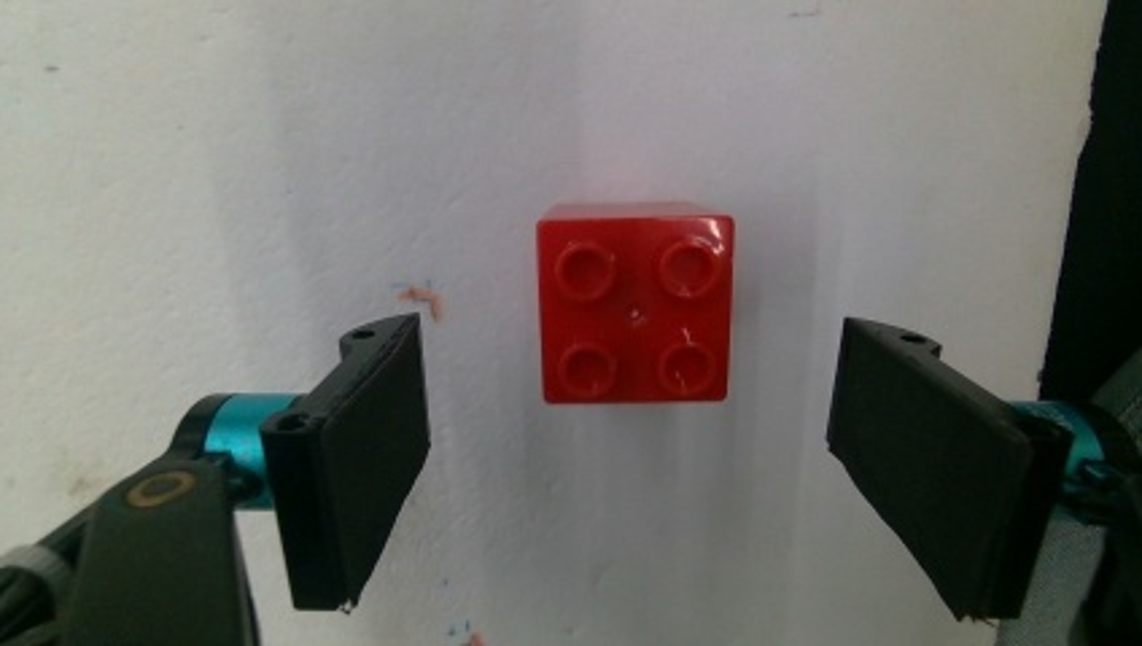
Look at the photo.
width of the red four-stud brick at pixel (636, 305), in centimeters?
approx. 3.1 centimeters

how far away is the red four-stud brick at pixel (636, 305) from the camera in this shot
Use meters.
approx. 0.095 meters

